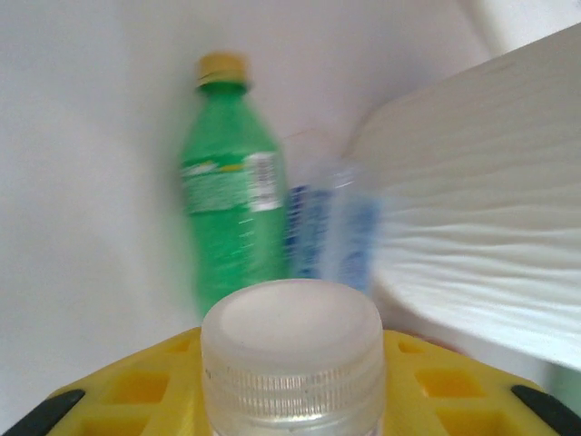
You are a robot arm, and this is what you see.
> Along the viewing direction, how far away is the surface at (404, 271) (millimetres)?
271mm.
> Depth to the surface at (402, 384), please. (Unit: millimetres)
67mm.
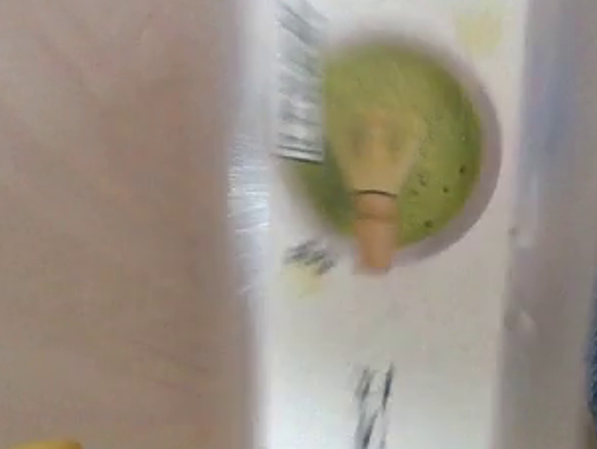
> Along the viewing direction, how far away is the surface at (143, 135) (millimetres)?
239mm.
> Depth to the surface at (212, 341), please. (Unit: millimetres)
262mm.
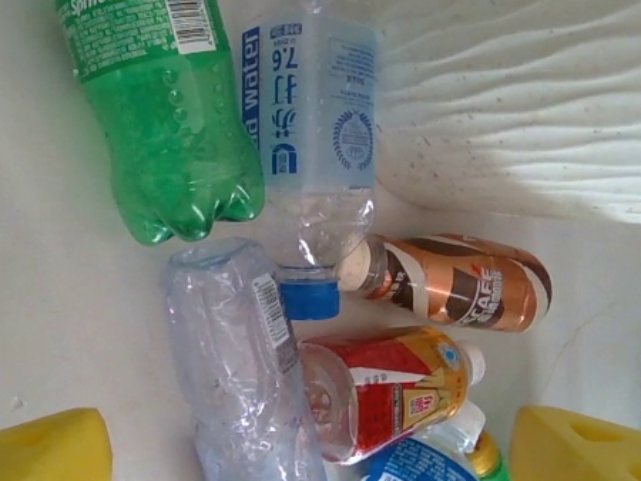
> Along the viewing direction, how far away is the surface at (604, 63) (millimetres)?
205mm.
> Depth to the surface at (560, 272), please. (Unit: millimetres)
512mm.
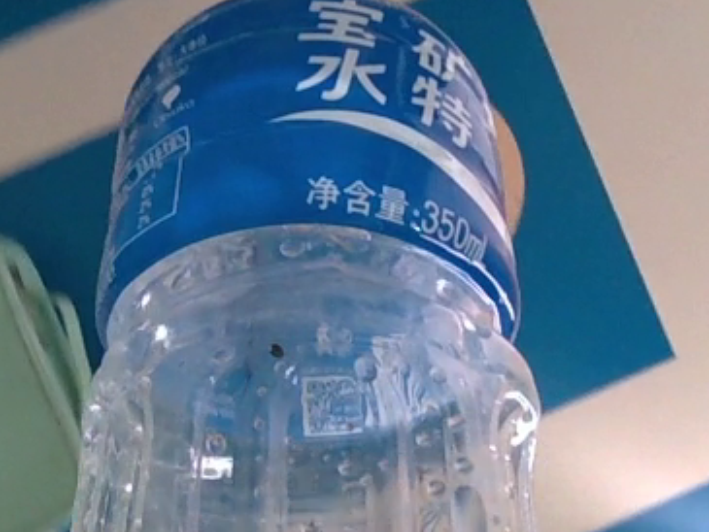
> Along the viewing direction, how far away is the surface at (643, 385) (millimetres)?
750mm.
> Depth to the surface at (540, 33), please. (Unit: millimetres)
752mm.
